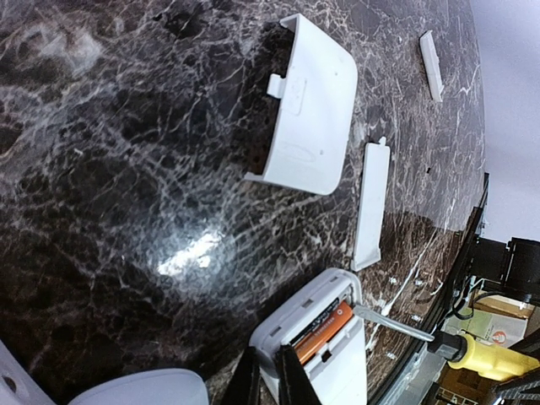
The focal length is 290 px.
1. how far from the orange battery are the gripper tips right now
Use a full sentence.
Measured at the fingertips, my distance to the orange battery is 0.017 m.
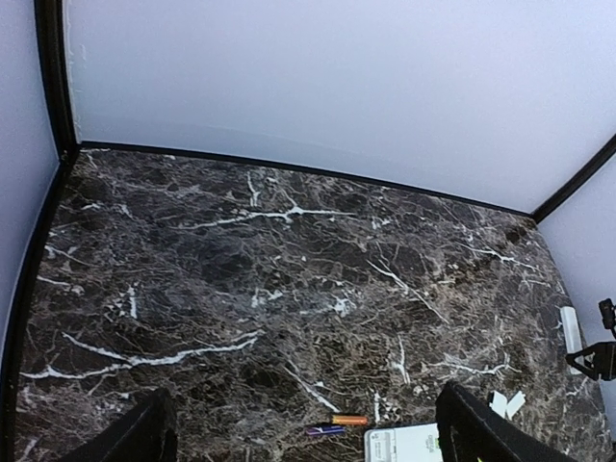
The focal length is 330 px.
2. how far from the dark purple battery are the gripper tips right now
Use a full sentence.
Measured at the fingertips, my distance to the dark purple battery is 0.287 m.
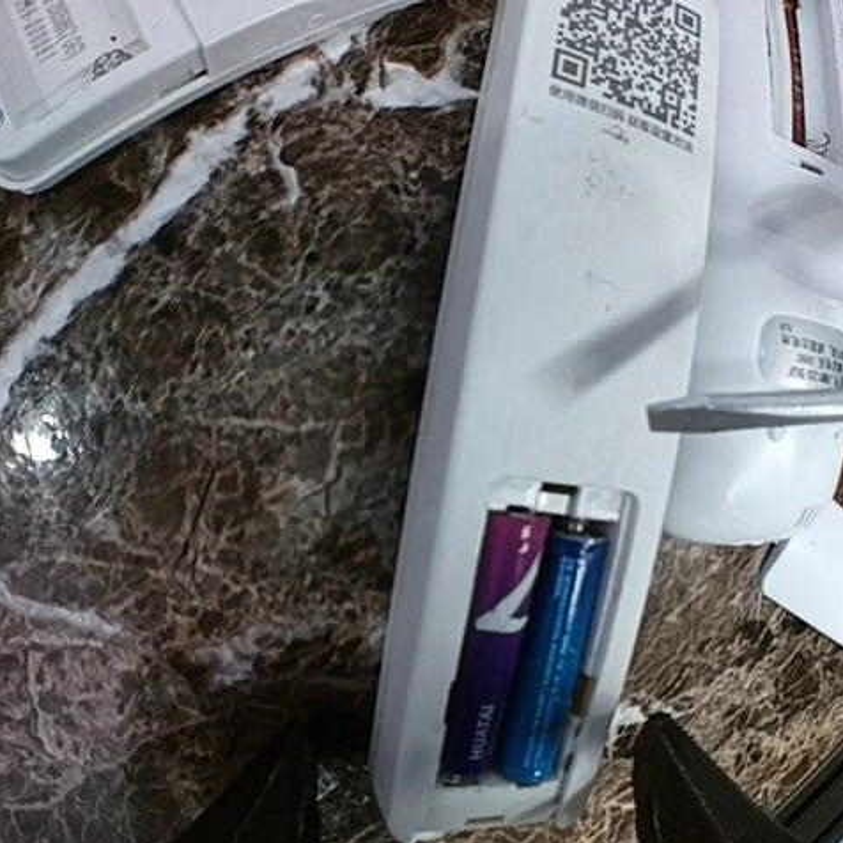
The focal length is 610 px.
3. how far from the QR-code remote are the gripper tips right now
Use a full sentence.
Measured at the fingertips, my distance to the QR-code remote is 0.113 m.
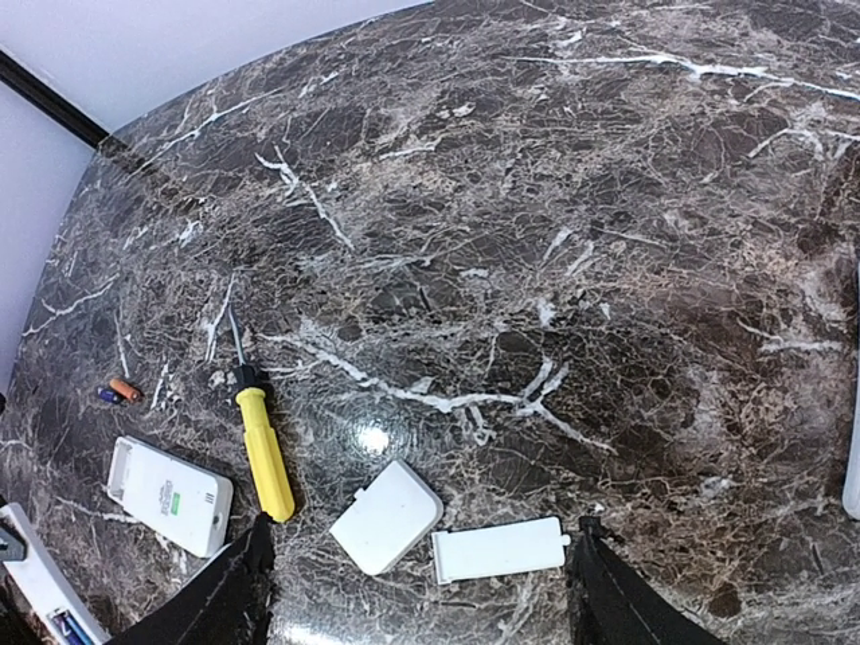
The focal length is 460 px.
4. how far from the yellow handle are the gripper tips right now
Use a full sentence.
Measured at the fingertips, my distance to the yellow handle is 0.181 m.
